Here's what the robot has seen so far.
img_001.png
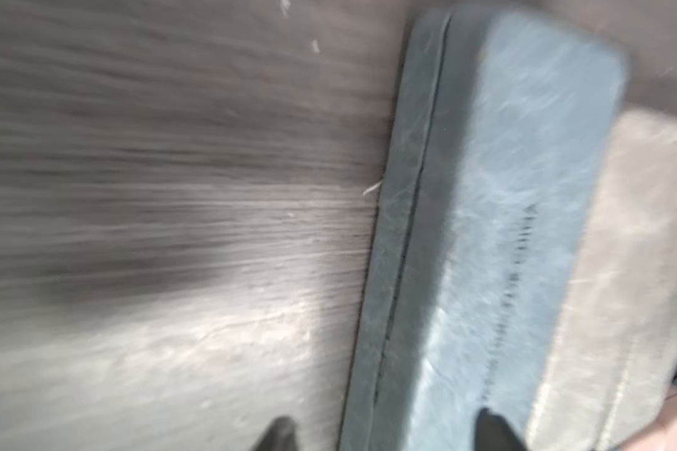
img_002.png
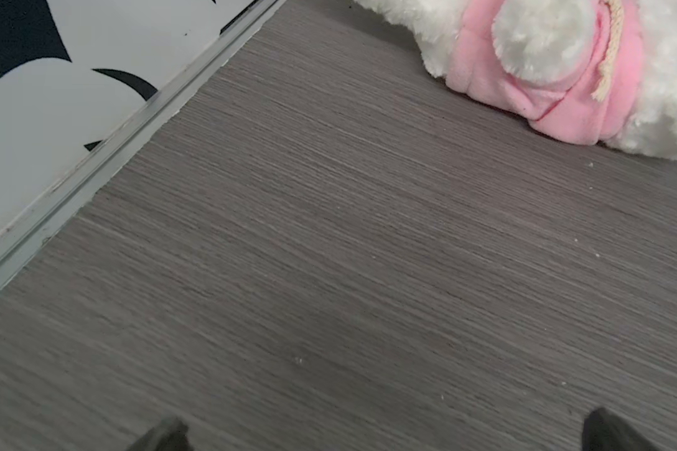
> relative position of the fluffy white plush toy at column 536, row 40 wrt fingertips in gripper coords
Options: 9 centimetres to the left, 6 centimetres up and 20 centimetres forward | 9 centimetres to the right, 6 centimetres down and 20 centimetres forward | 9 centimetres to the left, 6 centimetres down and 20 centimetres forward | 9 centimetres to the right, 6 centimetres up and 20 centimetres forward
9 centimetres to the right, 6 centimetres up and 20 centimetres forward
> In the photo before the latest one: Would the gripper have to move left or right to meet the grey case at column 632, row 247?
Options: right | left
right
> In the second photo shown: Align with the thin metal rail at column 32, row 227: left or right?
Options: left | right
left
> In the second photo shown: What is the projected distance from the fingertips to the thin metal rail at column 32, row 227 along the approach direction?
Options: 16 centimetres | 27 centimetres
16 centimetres
